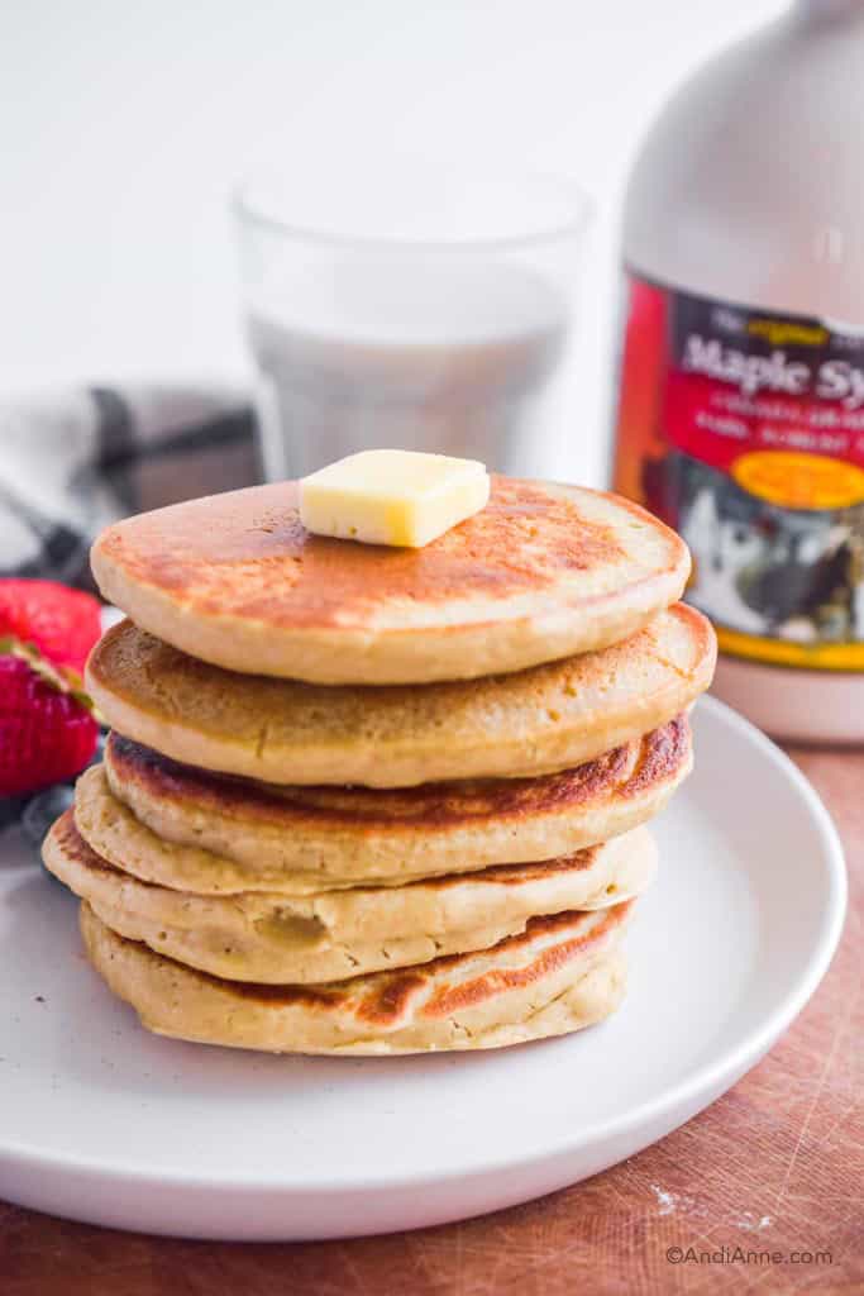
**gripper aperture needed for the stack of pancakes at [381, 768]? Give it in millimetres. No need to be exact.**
120

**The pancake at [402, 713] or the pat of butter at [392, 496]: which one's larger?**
pancake

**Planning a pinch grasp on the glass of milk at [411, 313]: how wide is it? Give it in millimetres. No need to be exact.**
79

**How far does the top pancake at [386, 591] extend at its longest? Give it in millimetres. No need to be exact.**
103

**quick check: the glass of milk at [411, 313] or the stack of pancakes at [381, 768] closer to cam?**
stack of pancakes

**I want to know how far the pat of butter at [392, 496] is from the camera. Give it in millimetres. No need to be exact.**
413

